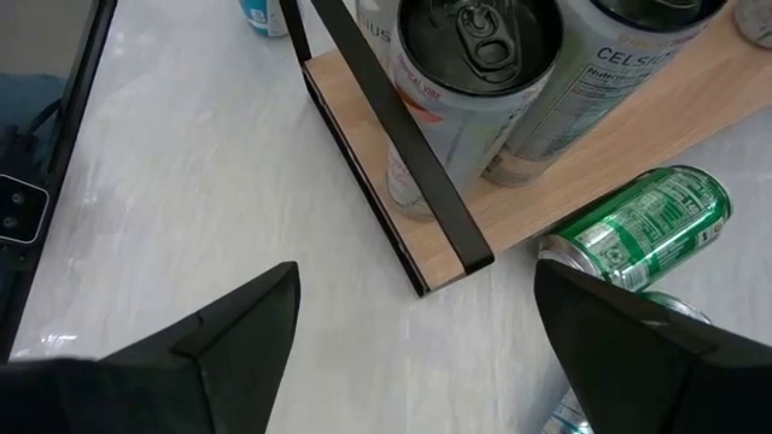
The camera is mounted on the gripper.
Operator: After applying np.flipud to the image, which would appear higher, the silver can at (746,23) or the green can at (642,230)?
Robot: the green can
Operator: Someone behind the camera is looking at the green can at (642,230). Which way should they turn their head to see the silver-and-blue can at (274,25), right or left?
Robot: left
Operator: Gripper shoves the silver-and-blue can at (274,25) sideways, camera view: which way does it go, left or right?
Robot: left
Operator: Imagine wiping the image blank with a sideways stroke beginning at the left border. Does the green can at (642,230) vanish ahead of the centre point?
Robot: no
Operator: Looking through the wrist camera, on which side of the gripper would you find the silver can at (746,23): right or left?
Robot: right
